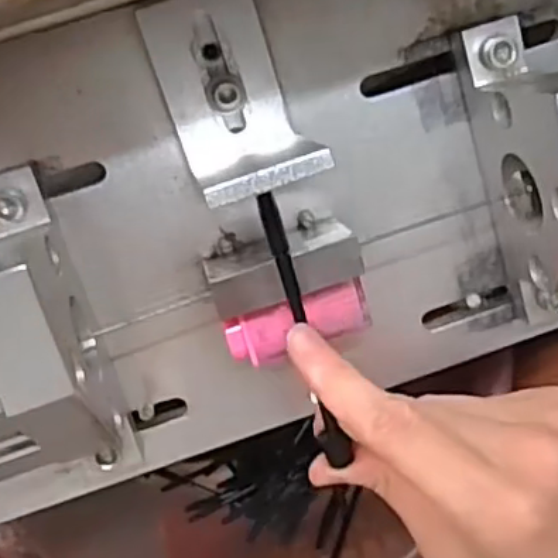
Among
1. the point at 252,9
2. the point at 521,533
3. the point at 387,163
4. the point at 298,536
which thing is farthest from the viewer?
the point at 298,536

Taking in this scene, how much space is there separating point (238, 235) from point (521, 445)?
0.375 ft

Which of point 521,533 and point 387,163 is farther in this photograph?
point 387,163

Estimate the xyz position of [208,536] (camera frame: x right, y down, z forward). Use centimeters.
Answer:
(-4.9, 17.8, 57.1)

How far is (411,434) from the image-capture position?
0.23 metres

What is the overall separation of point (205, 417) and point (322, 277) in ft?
0.25

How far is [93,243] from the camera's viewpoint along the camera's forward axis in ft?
0.89

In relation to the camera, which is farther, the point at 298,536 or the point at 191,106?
the point at 298,536

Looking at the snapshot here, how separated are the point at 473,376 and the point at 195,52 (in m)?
0.32

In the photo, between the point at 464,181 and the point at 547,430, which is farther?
the point at 464,181

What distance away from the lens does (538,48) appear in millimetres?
282

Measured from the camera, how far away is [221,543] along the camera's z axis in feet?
1.86

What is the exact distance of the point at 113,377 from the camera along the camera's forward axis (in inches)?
11.19

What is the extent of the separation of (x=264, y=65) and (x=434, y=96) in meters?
0.06

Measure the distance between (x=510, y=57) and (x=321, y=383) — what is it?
0.403ft

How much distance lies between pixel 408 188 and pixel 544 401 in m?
0.09

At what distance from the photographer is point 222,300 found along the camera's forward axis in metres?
0.25

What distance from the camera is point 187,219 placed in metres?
0.27

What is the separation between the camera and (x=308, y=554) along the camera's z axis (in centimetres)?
54.2

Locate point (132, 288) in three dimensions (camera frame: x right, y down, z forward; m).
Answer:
(-0.051, 0.003, 0.278)

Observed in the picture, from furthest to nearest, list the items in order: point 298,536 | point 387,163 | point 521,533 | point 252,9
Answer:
point 298,536, point 387,163, point 252,9, point 521,533

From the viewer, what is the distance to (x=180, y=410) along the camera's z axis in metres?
0.29

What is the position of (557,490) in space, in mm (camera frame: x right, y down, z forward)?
(76, 57, 223)
